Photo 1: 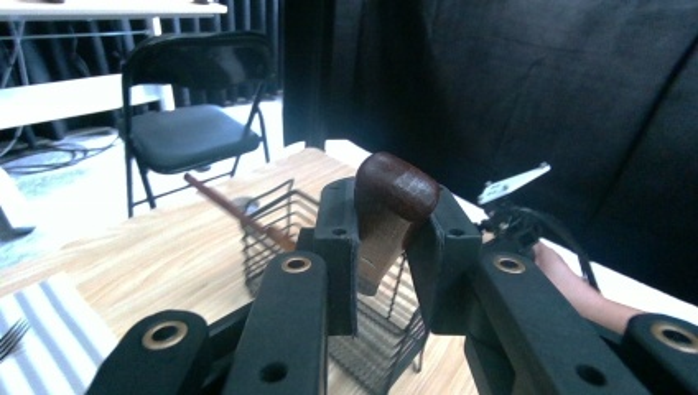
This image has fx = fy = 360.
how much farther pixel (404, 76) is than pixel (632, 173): 0.412 meters.
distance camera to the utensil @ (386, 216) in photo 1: 0.088 meters.
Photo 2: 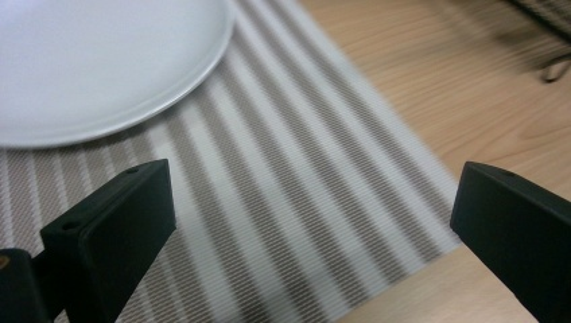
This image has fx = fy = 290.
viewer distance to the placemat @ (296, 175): 0.168 meters.
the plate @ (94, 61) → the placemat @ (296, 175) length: 0.165 meters.
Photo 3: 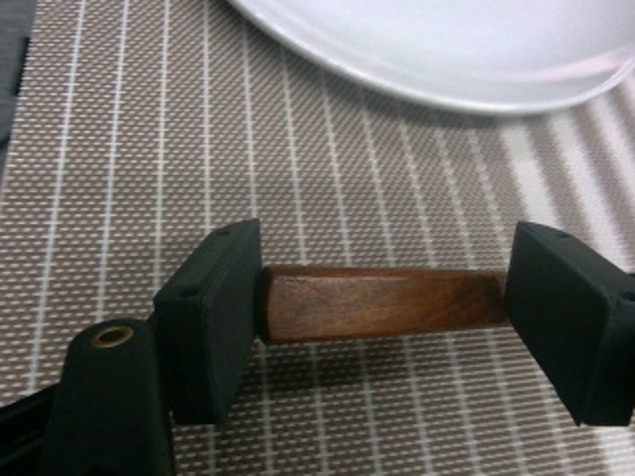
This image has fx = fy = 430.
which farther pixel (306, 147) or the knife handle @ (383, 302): Pixel (306, 147).
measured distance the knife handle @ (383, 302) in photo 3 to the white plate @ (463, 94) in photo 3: 0.074 meters.
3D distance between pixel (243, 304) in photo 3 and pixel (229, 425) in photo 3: 0.037 meters.
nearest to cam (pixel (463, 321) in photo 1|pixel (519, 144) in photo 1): Pixel (463, 321) in photo 1.
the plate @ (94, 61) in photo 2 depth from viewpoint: 0.204 meters.
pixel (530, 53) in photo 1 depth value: 1.173 meters.
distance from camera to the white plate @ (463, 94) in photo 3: 0.133 meters.
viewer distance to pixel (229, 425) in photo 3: 0.101 meters.
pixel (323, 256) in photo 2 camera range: 0.146 meters.
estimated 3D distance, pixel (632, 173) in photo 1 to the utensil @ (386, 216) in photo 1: 1.335 meters.
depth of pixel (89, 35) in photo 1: 1.834 meters.
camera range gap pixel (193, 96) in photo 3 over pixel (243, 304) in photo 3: 0.055 meters.
